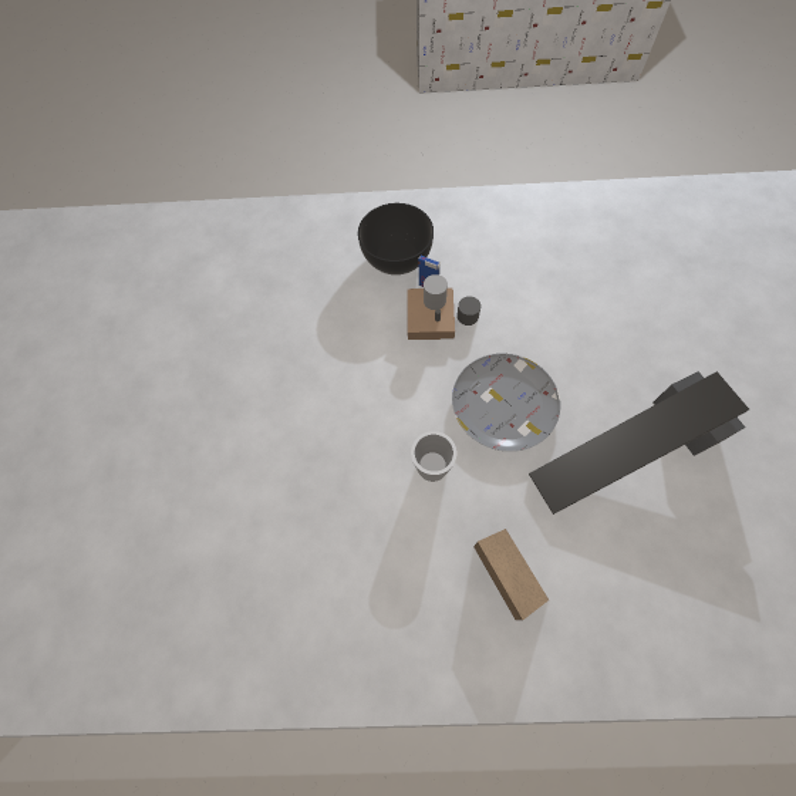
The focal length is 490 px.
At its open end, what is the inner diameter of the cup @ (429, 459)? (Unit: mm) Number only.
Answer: 43
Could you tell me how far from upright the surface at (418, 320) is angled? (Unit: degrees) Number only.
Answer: 90
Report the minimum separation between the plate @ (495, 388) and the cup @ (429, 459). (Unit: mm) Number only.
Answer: 35
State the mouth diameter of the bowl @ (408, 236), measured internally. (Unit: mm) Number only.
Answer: 101
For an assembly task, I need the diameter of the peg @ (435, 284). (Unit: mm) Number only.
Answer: 32
